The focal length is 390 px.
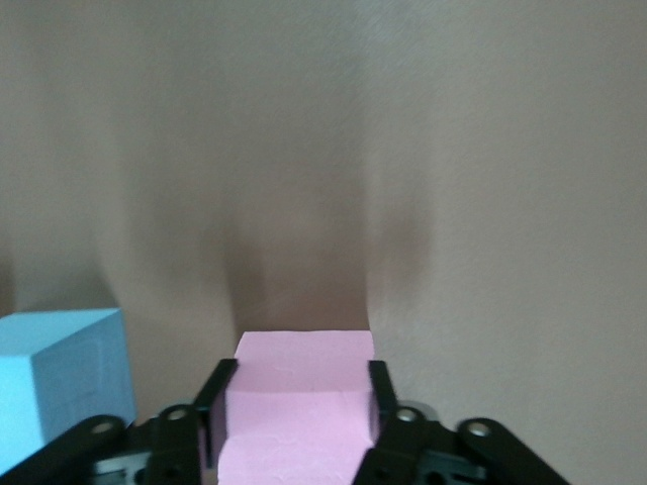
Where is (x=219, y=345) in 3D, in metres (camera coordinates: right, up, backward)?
(-0.054, -0.050, -0.199)

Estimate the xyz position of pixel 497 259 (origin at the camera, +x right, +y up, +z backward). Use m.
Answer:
(0.081, -0.006, -0.186)

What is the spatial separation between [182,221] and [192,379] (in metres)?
0.08

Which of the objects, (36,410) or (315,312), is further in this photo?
(315,312)

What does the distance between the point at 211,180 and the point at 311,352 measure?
9.3cm

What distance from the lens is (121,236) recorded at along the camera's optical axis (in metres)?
0.19

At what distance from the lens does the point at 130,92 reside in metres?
0.18

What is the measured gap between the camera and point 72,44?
18.3 cm

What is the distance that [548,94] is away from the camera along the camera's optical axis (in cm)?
17.4

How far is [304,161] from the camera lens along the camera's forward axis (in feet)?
0.60

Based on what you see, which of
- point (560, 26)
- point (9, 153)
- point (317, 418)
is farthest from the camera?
point (9, 153)

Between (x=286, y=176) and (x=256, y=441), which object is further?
(x=286, y=176)

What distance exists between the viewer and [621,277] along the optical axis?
0.603 feet

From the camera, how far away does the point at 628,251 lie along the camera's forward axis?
182 millimetres

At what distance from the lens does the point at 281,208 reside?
188 mm

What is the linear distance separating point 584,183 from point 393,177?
0.288ft
